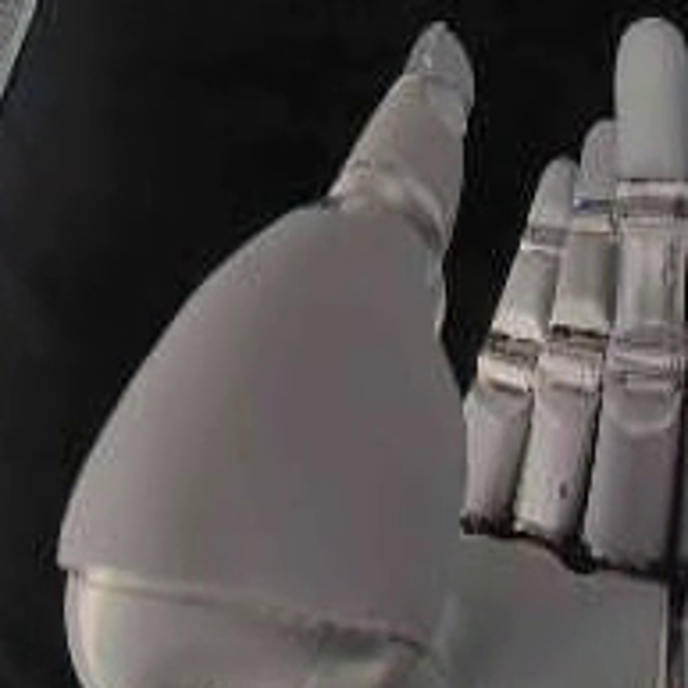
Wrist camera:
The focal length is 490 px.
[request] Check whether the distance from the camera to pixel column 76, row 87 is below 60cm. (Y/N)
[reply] N
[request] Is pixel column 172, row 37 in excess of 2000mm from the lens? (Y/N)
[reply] N
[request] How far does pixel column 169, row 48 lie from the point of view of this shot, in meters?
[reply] 0.91
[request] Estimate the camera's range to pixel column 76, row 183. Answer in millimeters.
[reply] 927
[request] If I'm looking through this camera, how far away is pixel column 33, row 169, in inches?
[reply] 39
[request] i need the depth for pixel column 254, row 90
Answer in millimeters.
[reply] 808
